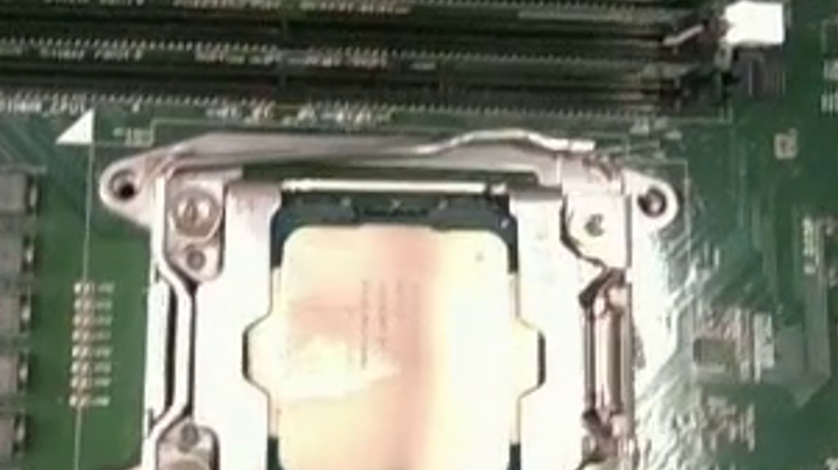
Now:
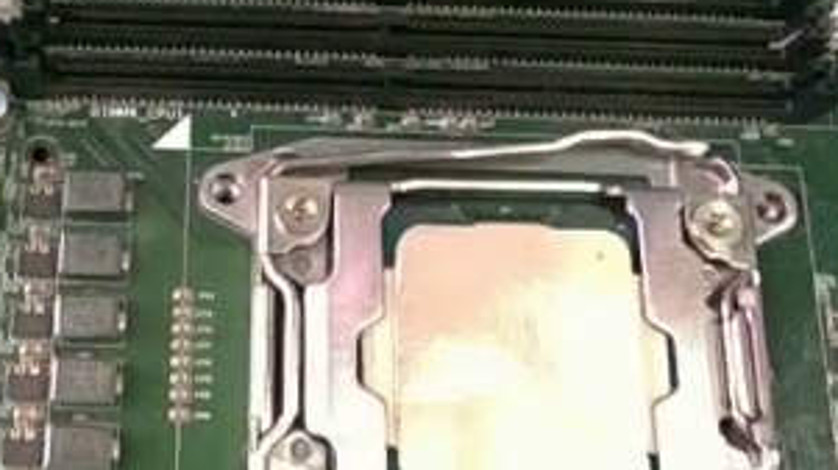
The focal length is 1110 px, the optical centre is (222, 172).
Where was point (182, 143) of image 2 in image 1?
[85, 137]
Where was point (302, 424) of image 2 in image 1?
[191, 413]
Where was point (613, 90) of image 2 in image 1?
[507, 85]
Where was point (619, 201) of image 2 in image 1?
[503, 199]
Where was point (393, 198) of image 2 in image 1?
[284, 198]
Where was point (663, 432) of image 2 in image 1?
[528, 423]
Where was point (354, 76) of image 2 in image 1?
[252, 72]
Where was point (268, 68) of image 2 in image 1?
[168, 63]
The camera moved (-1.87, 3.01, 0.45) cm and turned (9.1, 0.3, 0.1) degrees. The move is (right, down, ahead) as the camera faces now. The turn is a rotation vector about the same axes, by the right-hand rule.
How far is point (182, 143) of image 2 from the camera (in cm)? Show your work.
In image 1: (85, 137)
Lens distortion: small
Corrected for the turn = (85, 137) rotated by (-9.1, -0.3, -0.1) degrees = (78, 314)
Shift in y = 314 - 143 = 171 px
Pixels from centre = 314 - 172 = 142 px
Depth = (focal length * move down - pixels from centre * move ahead) / shift = (1110 * 3.01 - 142 * 0.45) / 171 = (3341.1 - 63.9) / 171 = 3277.2 / 171 = 19.2 cm
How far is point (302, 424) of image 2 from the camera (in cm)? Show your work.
In image 1: (191, 413)
Lens distortion: small
Corrected for the turn = (191, 413) rotated by (-9.1, -0.3, -0.1) degrees = (184, 606)
Shift in y = 606 - 424 = 182 px
Pixels from centre = 606 - 172 = 434 px
Depth = (focal length * move down - pixels from centre * move ahead) / shift = (1110 * 3.01 - 434 * 0.45) / 182 = (3341.1 - 195.3) / 182 = 3145.8 / 182 = 17.3 cm
